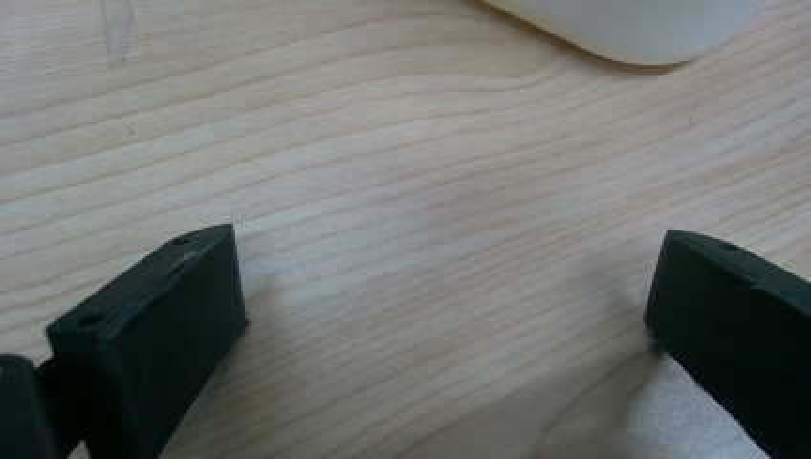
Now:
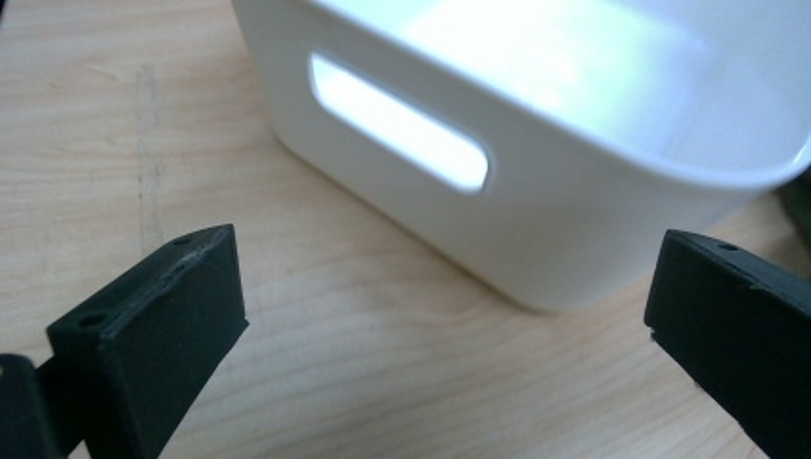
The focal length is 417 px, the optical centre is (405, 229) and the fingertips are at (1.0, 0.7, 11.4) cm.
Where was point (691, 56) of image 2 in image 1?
out of view
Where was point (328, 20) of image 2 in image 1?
out of view
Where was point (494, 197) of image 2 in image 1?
out of view
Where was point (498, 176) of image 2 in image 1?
out of view
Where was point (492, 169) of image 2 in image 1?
out of view
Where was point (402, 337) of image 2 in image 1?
[445, 103]
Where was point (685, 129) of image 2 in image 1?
out of view
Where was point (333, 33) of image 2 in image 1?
out of view
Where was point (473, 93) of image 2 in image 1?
out of view
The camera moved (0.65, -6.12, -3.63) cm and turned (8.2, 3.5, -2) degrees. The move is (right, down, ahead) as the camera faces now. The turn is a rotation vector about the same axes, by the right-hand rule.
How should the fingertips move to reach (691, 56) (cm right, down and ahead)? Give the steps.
In image 1: out of view, so can't triangulate
Depth ≈ 26.8 cm
Right of the camera ≈ 18.6 cm
Down from the camera ≈ -11.3 cm
Offset = (right, down, depth) - fingertips = (18.6, -11.3, 26.8) - (1.0, 0.7, 11.4) = (17.6, -12.0, 15.4) cm
Would the fingertips close on that exact spot? no
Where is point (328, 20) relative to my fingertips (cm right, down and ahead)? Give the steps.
In image 1: out of view, so can't triangulate
Depth ≈ 11.9 cm
Right of the camera = (x - centre x) · depth / focal length = (328 - 405) · 11.9 / 417 = -2.2 cm
Down from the camera = (y - centre y) · depth / focal length = (20 - 229) · 11.9 / 417 = -6.0 cm
Offset = (right, down, depth) - fingertips = (-2.2, -6.0, 11.9) - (1.0, 0.7, 11.4) = (-3.2, -6.7, 0.5) cm
Would the fingertips close on that exact spot? no
